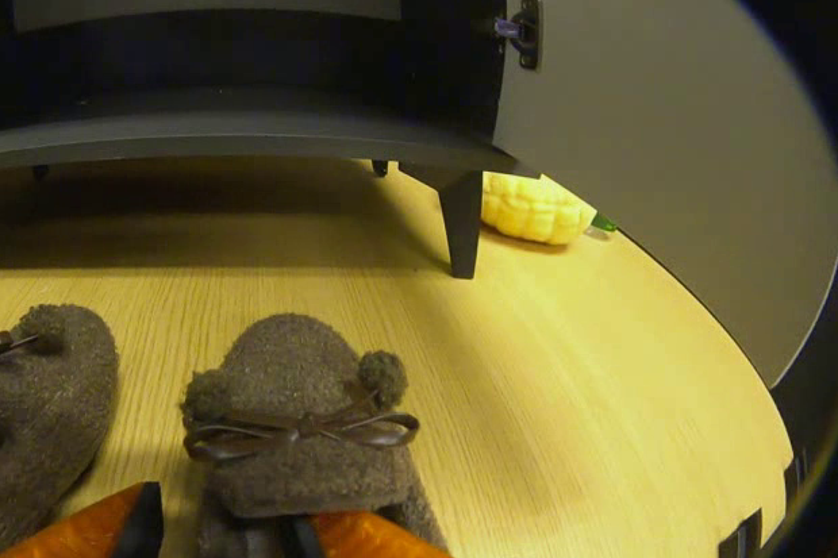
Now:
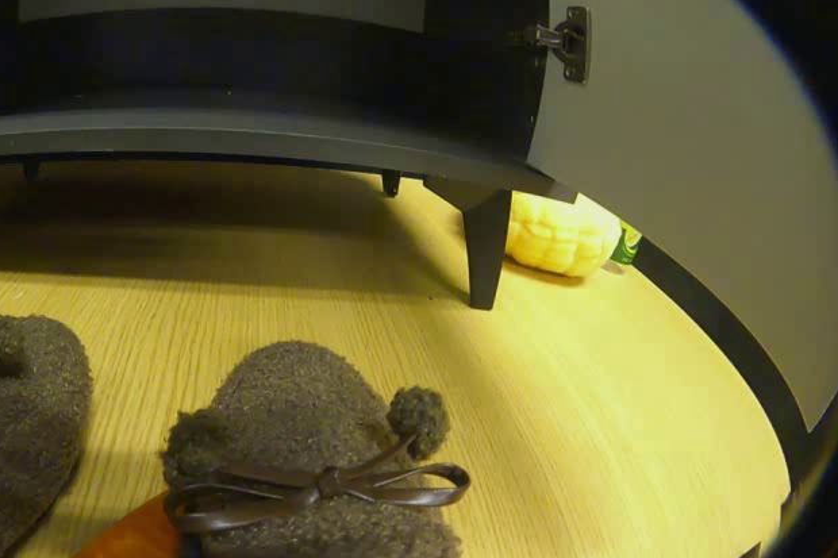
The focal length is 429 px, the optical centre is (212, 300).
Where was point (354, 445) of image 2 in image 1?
[331, 397]
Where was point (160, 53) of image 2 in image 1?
[152, 55]
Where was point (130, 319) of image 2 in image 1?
[145, 303]
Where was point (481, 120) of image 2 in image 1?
[454, 104]
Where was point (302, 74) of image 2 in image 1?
[287, 67]
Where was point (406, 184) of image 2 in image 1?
[391, 165]
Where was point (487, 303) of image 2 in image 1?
[468, 273]
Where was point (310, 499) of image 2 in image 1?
[292, 437]
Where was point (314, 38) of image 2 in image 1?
[296, 32]
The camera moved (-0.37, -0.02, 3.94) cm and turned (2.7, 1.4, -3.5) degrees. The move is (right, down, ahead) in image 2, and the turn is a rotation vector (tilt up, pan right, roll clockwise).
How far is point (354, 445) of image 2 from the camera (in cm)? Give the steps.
In image 1: (331, 397)
Lens distortion: too large to triangulate
Depth by eye ~ 12.8 cm
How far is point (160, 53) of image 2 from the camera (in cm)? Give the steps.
In image 1: (152, 55)
Lens distortion: too large to triangulate
Depth by eye ~ 41.1 cm
